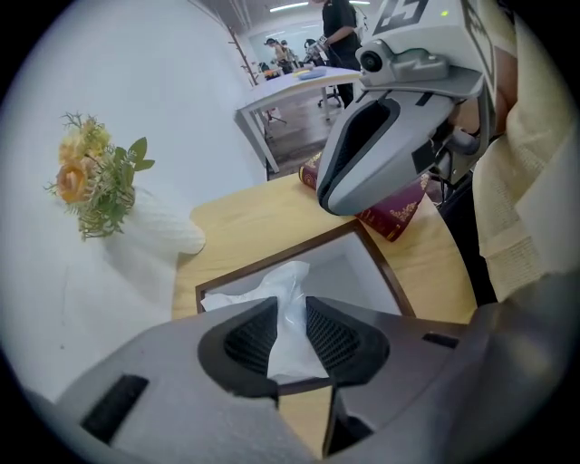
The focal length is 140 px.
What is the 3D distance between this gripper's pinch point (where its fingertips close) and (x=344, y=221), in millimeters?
167

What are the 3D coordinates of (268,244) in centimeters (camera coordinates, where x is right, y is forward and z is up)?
(-3.8, 24.9, -2.4)

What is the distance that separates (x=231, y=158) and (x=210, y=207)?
19.72 inches

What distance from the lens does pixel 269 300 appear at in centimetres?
9.6

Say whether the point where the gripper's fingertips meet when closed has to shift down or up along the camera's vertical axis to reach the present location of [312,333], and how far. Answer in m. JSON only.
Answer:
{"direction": "down", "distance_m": 0.023}

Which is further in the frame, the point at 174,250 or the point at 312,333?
the point at 174,250

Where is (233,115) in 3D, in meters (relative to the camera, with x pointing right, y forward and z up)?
(-0.415, 0.795, 0.865)

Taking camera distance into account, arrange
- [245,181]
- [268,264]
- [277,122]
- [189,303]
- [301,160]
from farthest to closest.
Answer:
[277,122]
[301,160]
[245,181]
[189,303]
[268,264]

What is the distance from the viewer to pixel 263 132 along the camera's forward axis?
1.623m

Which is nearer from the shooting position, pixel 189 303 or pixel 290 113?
pixel 189 303

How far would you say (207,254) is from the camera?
0.896 feet

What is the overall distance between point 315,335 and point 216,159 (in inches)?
27.87

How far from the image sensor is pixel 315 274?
195 millimetres

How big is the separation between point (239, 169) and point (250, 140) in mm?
504

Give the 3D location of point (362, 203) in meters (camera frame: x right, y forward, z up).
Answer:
(0.047, 0.081, 0.018)

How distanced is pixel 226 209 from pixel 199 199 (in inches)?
7.10

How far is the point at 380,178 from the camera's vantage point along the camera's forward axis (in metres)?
0.065

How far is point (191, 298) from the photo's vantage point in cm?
23.2

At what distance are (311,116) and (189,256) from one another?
2664 millimetres

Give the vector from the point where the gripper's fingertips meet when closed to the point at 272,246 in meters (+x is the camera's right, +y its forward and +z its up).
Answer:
(-0.038, 0.134, 0.025)

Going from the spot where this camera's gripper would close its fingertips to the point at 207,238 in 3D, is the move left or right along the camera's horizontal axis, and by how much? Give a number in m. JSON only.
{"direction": "left", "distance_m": 0.198}

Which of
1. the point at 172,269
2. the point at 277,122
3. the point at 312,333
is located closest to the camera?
the point at 312,333

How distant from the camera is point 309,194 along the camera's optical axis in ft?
0.919

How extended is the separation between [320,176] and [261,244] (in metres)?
0.181

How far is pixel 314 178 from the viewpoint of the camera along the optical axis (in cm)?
25.1

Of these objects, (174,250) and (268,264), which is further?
(174,250)

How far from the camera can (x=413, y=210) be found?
163mm
